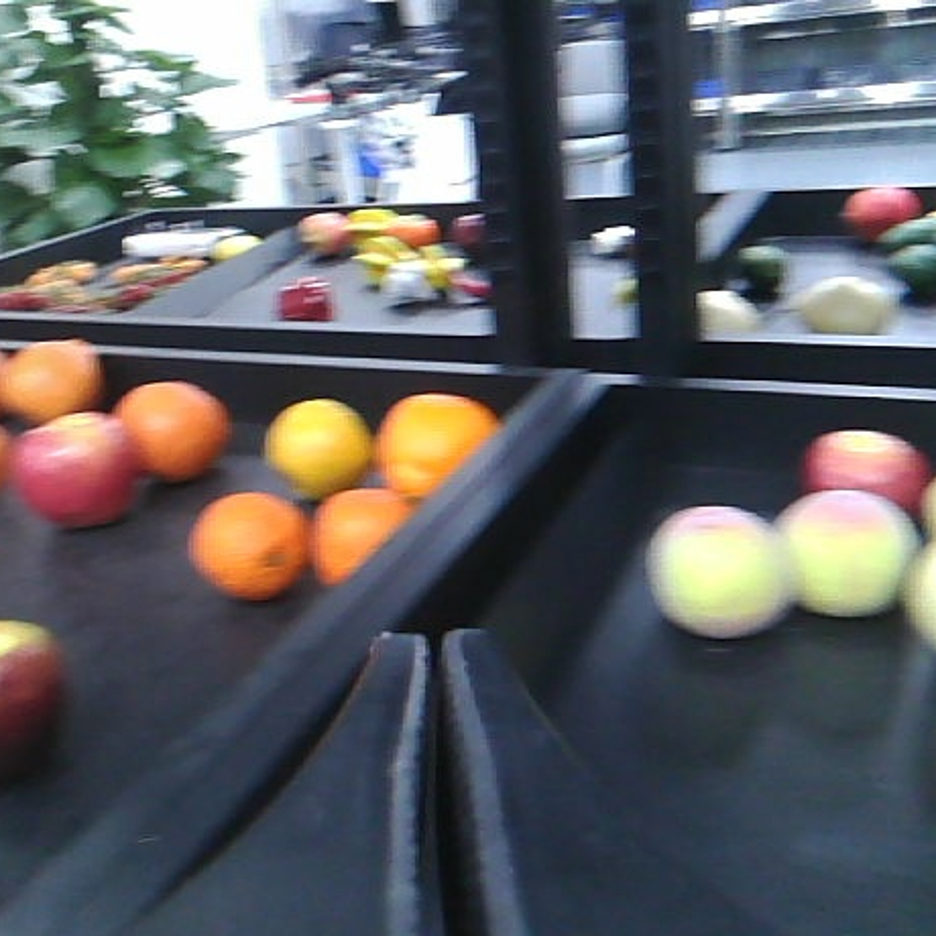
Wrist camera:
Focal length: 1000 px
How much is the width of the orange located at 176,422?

Just about 8.8 cm.

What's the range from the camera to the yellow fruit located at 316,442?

80.1 cm or so.

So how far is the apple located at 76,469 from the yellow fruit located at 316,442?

Roughly 19.1 cm in a straight line.

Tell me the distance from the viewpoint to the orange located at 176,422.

It's about 87.0 cm away.

